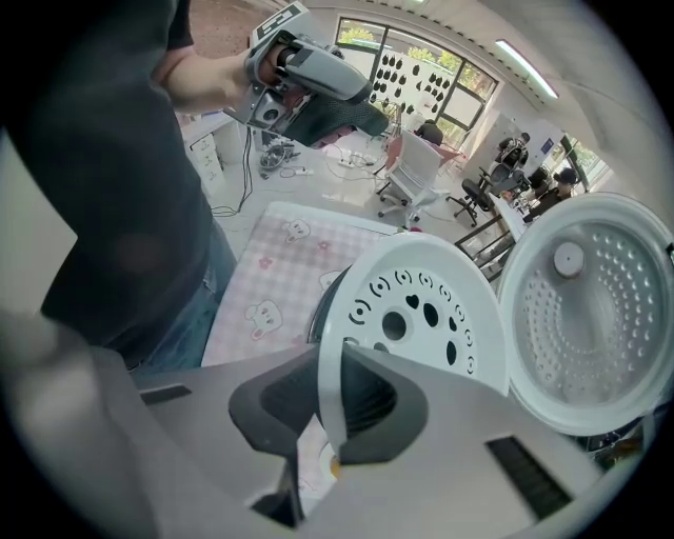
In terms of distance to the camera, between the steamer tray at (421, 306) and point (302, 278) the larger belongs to point (302, 278).
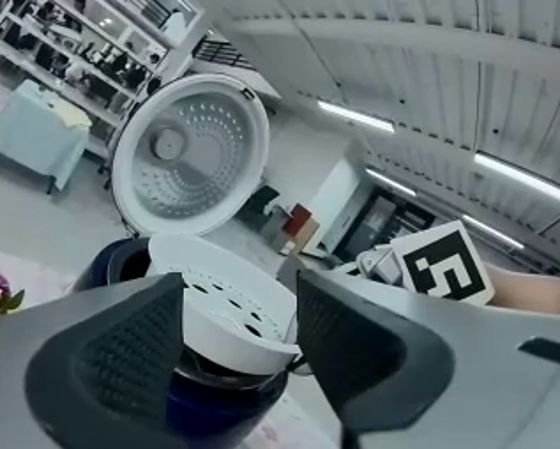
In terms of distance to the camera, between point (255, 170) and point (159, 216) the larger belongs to point (255, 170).
